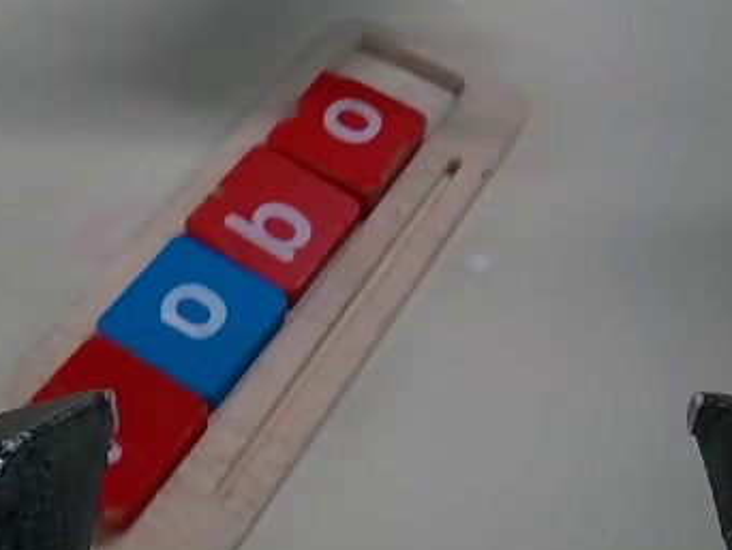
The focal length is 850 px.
What is the direct line distance between the surface at (718, 456) and the surface at (403, 262)? No need to be exact.
approx 0.11 m
Identify the one closer to the camera: the surface at (11, 456) or the surface at (718, 456).
Should be the surface at (11, 456).
Which is nearest the camera out of the surface at (512, 116) and the surface at (334, 510)?
The surface at (334, 510) is nearer.
Along the viewing direction, how far away is the surface at (403, 262)? No need to be exact.
Close to 0.20 m.
What depth would a depth sensor at the camera report for the surface at (206, 349)? No need to be exact.
0.17 m.
